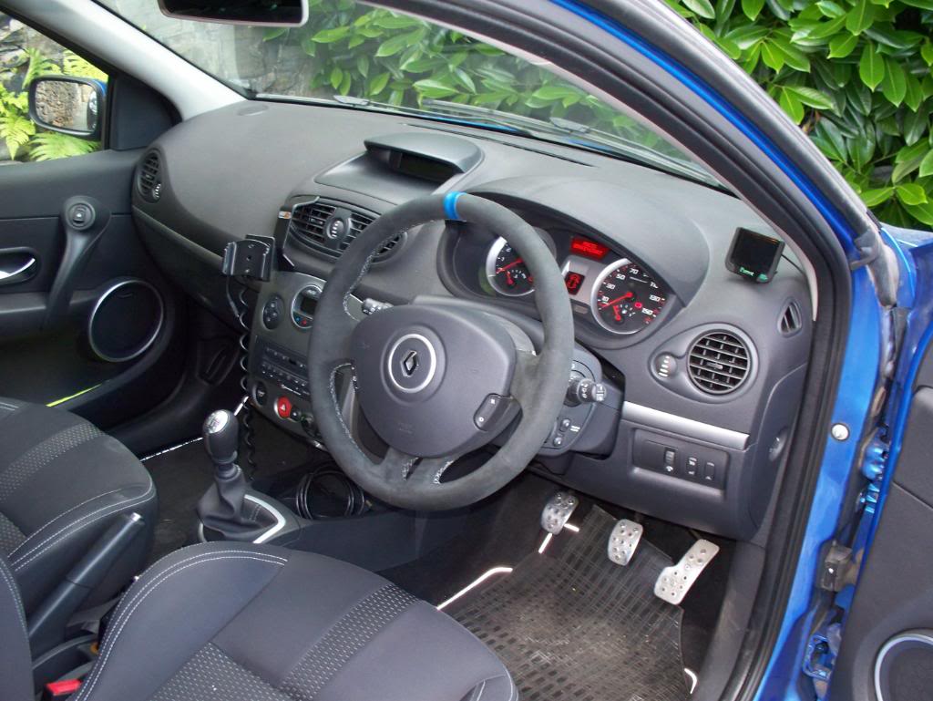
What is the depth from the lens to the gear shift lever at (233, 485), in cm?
141.7
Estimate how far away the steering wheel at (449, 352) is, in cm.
113.1
